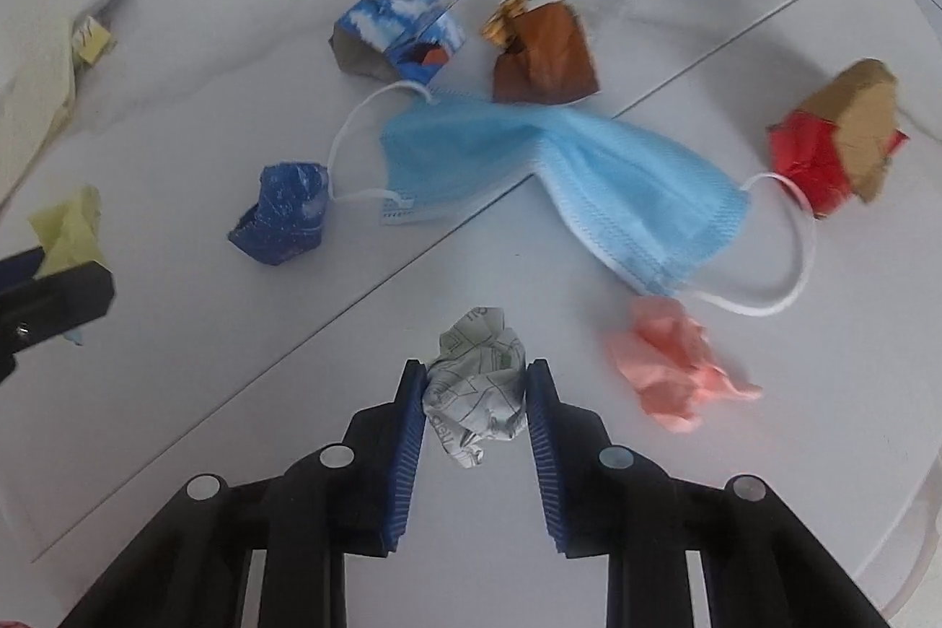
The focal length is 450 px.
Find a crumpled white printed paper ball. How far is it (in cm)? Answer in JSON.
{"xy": [476, 387], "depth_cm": 11.2}
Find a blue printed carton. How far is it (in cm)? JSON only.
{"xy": [397, 29], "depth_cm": 19.6}
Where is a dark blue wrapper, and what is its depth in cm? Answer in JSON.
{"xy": [280, 214], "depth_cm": 17.9}
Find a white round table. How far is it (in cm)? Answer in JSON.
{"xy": [259, 336], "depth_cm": 18.7}
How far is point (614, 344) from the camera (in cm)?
15.1
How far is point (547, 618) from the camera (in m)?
0.13
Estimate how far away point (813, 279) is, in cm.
15.4
